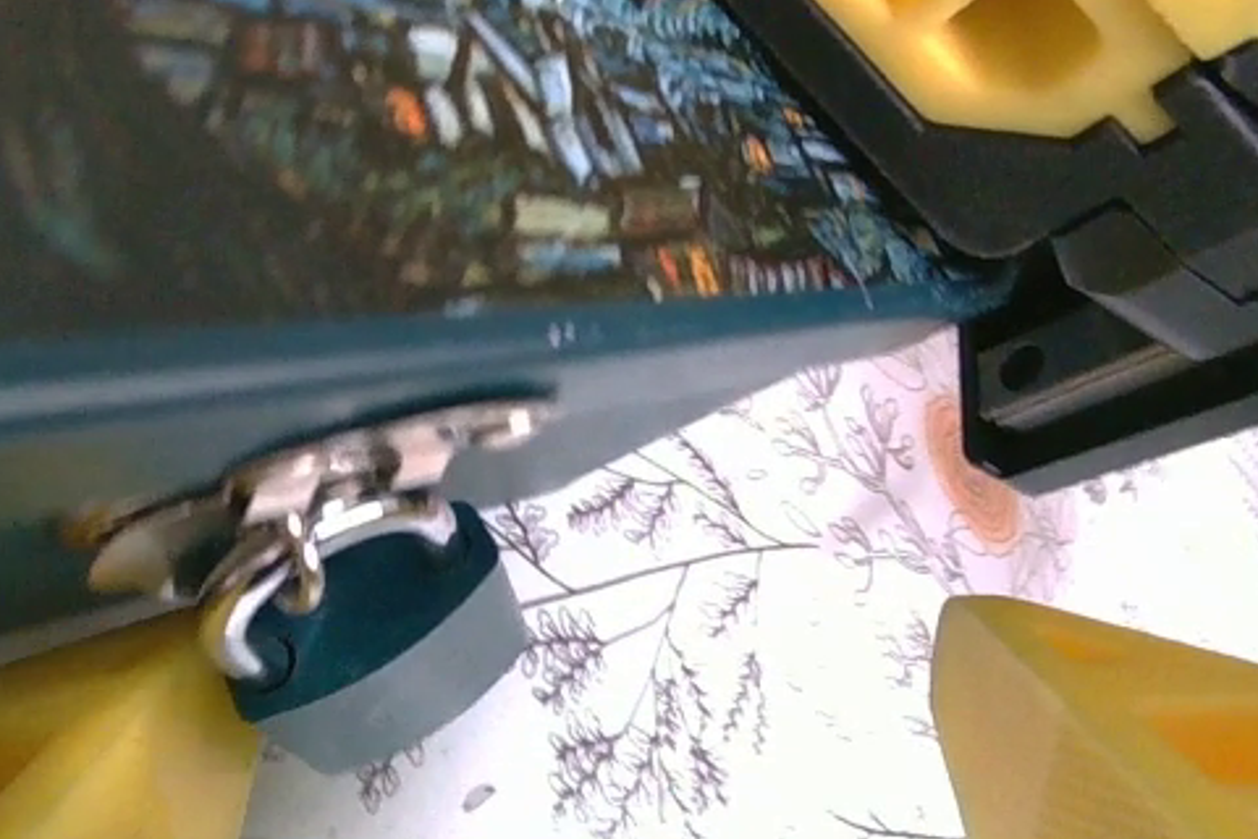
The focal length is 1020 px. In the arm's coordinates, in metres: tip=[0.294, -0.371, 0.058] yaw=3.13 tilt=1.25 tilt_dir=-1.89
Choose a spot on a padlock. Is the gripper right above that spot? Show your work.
Padlock: pixel (418, 625)
Going straight down, the gripper lands at: (361, 734)
Error right in the image ~ -0.022 m (measured in the arm's xy plane; from this camera angle, the point appears right of the landing spot)
Error up in the image ~ -0.005 m (measured in the arm's xy plane; from this camera angle, the point appears above the landing spot)
Image right, in the arm's axes = (cos(yaw), sin(yaw)) = (cos(3.13), sin(3.13)) = (-1.000, 0.012)
Image up, in the arm's axes = (-sin(yaw), cos(yaw)) = (-0.012, -1.000)
Move = error right * image right + error up * image up = -0.022 * (-1.000, 0.012) + (-0.005) * (-0.012, -1.000) = (0.022, 0.005) m
Target = tip + move = (0.294, -0.371) + (0.022, 0.005) = (0.316, -0.366) m
Distance to move = sqrt(0.022**2 + 0.005**2) = 0.023 m
Lined up (within 0.02 m)? 0.023 >= 0.02, so no
